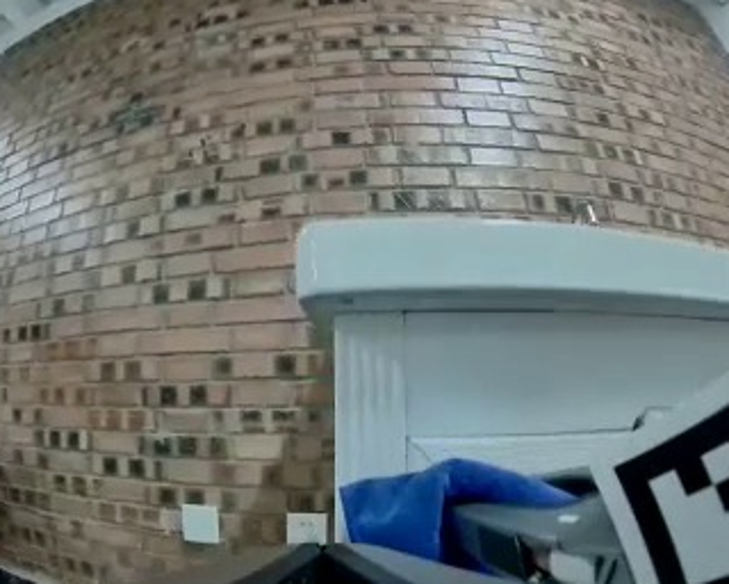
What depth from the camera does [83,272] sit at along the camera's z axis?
0.760m

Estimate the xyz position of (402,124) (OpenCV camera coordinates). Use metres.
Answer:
(0.100, -0.422, 0.867)

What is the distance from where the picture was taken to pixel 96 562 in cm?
54.0

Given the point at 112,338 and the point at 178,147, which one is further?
the point at 178,147

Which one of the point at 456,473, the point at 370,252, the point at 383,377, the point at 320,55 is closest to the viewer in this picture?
the point at 456,473

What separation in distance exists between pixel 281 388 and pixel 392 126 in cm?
68.9

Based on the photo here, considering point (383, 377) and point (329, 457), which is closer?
point (383, 377)

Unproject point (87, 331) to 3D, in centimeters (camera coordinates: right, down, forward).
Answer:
(-70.5, 7.2, 71.4)

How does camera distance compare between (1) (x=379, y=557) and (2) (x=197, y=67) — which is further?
(2) (x=197, y=67)

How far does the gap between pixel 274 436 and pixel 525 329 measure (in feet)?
1.888

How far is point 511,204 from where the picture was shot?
2.667 feet

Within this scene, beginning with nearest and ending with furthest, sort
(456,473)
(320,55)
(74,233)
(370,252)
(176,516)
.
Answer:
(456,473)
(370,252)
(176,516)
(74,233)
(320,55)

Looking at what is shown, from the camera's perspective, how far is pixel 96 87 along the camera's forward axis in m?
0.957

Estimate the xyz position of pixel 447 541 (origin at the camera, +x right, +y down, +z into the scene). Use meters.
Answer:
(0.053, 0.139, 0.164)

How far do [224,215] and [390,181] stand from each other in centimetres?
39.8

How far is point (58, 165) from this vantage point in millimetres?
868

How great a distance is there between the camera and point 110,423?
2.134 feet

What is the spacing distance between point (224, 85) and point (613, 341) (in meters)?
1.094

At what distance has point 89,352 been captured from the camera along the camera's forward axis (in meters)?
0.699

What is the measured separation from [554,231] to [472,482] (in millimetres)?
168

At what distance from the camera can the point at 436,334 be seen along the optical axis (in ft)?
0.820

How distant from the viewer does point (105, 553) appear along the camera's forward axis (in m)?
0.551
